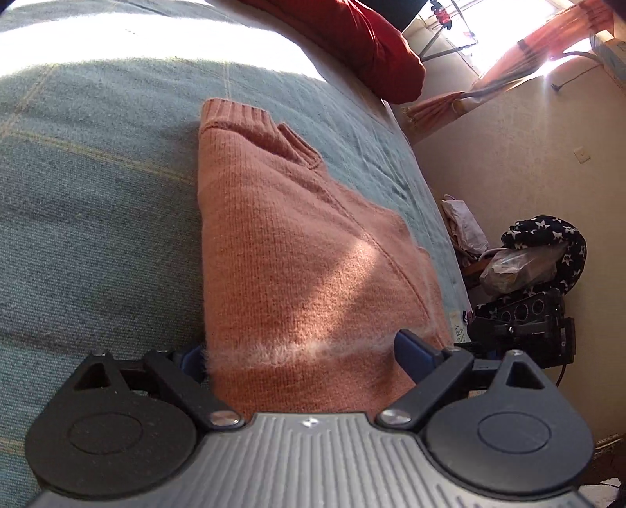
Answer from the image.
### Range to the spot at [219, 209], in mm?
roughly 121 millimeters

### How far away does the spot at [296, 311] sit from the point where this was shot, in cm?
roughly 11.2 centimeters

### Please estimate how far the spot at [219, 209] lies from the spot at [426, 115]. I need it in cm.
roughly 209.2 centimeters

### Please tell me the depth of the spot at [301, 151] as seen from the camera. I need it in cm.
roughly 20.4 centimeters

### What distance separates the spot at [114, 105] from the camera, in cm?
roughly 13.8 centimeters

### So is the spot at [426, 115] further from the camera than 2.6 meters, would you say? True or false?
false

